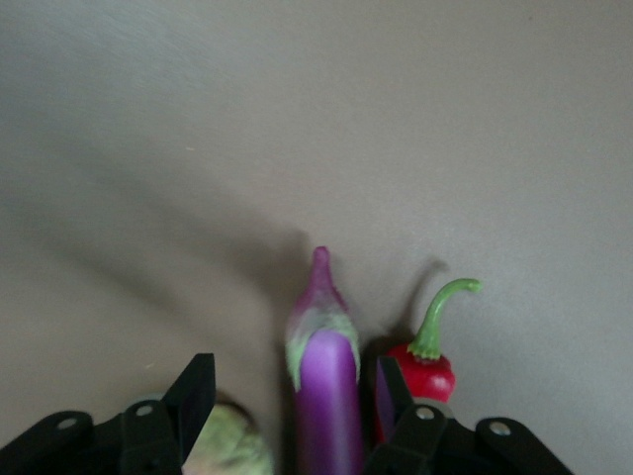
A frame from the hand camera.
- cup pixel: cup not found
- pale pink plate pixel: no pale pink plate in view
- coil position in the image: can't see any coil
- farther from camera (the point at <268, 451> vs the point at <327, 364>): point at <268, 451>
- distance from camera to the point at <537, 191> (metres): 0.214
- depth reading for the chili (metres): 0.198
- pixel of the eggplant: <325, 396>
